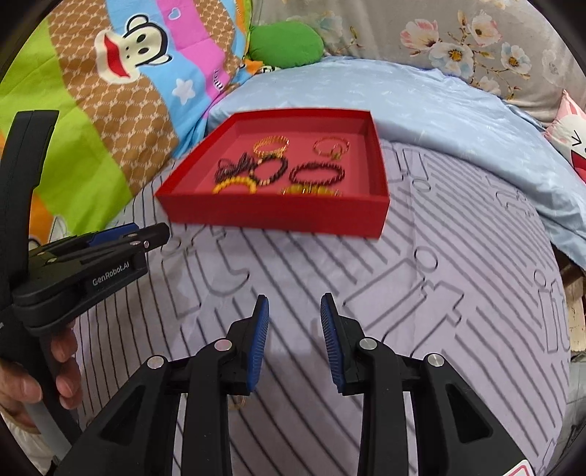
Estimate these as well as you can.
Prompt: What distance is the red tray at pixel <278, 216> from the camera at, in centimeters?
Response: 20.7 centimeters

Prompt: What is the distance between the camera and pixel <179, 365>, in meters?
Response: 0.070 meters

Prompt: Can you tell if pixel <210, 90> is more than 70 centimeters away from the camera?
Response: no

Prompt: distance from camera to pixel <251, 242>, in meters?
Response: 0.220 meters

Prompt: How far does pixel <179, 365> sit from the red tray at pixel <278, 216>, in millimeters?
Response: 158 millimeters

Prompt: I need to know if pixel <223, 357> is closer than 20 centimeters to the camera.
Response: yes

